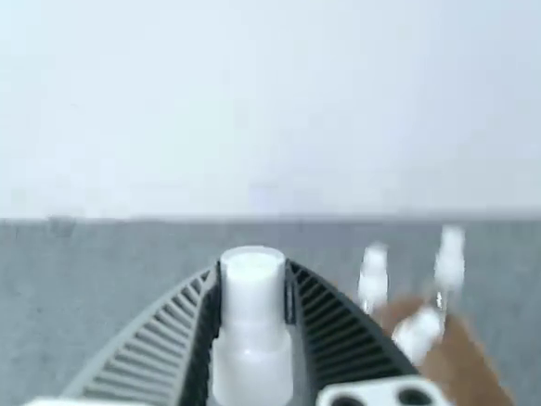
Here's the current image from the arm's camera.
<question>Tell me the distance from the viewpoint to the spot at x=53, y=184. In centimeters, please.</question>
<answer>52.5</answer>
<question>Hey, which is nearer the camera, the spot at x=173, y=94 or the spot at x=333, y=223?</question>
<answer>spot at x=173, y=94</answer>
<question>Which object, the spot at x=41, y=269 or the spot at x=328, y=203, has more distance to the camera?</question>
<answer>spot at x=328, y=203</answer>
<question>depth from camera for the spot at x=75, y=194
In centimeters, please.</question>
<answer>53.5</answer>
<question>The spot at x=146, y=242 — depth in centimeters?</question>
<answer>53.4</answer>
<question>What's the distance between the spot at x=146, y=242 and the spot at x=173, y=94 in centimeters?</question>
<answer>18.9</answer>
